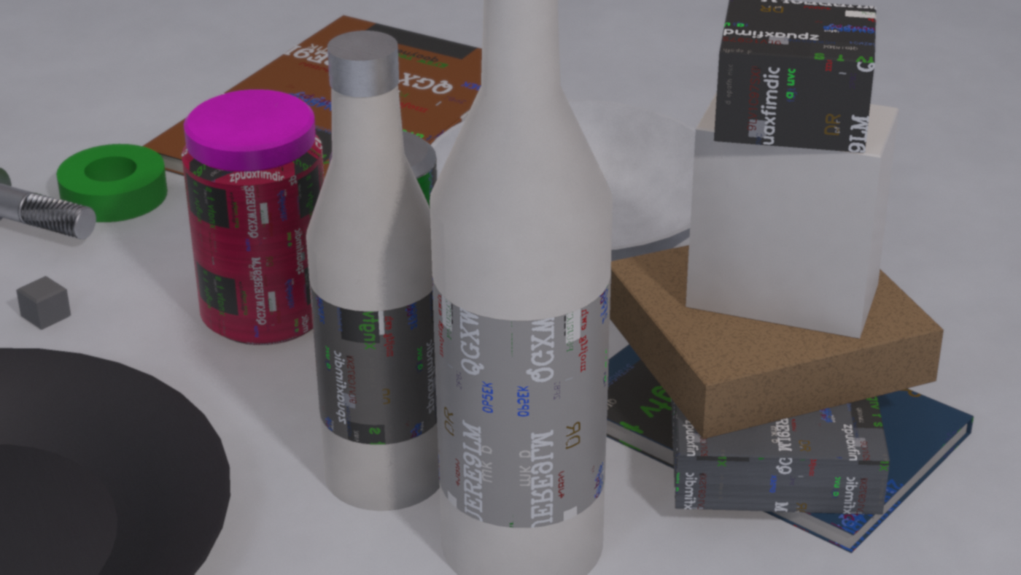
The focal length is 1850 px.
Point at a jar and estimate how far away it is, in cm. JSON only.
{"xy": [252, 212], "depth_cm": 95.7}
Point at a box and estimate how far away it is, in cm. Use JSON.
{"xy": [790, 228], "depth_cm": 85.5}
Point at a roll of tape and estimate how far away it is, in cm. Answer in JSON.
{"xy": [114, 181], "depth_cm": 112.4}
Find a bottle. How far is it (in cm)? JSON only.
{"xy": [373, 291], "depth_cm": 82.2}
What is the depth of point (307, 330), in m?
1.009
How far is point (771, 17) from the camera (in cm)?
83.6
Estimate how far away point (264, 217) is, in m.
0.959
